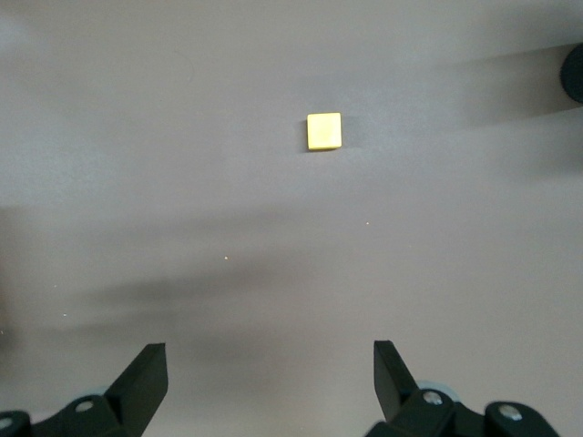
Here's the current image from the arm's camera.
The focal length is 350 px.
Looking at the image, does the yellow block at (324,131) sit to the right of the end effector? (yes/no)
Answer: Yes.
How far must the end effector move forward until its tips are level with the yellow block at (324,131)?
Answer: Approximately 37.0 centimeters.
I'd like to know the vertical offset, gripper frame, from my fingers' line to the yellow block at (324,131).
Answer: Up by 14.7 centimeters.
